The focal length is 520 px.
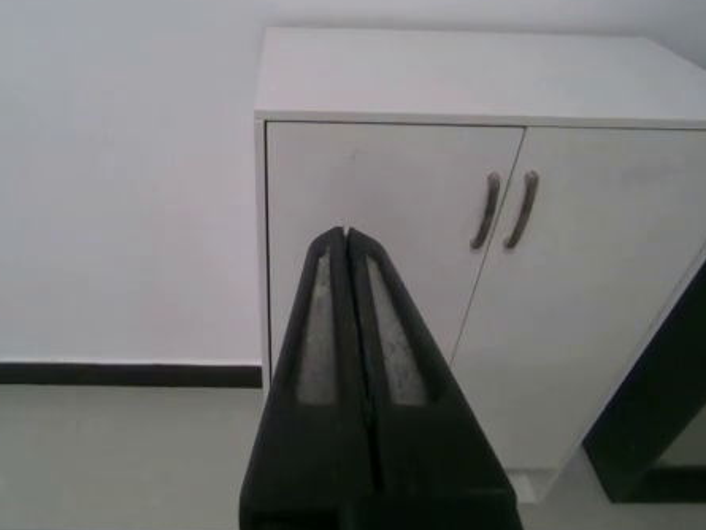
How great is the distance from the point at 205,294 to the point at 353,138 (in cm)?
55.0

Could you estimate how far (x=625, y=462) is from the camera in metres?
0.907

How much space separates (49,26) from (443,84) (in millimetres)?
485

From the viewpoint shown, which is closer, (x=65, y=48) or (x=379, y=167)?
(x=379, y=167)

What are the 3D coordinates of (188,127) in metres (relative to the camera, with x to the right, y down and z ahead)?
(-0.230, -0.191, 0.711)

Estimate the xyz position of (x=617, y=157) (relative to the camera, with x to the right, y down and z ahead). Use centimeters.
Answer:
(24.0, -9.8, 50.2)

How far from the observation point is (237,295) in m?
0.922

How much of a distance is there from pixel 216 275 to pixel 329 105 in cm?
51.6

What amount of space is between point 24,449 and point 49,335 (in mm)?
219

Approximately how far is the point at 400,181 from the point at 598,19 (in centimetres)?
39.6

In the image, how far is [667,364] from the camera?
2.689 ft

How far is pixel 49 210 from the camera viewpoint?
30.37 inches

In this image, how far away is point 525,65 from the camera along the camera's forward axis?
565 millimetres

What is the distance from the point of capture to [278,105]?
1.426 ft

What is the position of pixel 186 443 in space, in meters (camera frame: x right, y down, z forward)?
(-0.319, 0.342, 0.972)

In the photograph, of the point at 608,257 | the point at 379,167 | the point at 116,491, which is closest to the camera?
the point at 379,167

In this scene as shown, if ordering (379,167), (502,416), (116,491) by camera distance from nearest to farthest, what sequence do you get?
(379,167) → (502,416) → (116,491)

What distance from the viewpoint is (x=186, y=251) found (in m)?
0.847

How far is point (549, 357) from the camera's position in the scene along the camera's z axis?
0.681 meters

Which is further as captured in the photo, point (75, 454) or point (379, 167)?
point (75, 454)

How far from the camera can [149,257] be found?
0.848 metres

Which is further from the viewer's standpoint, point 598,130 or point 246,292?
point 246,292

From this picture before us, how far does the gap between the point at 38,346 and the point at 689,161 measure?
1.053 m
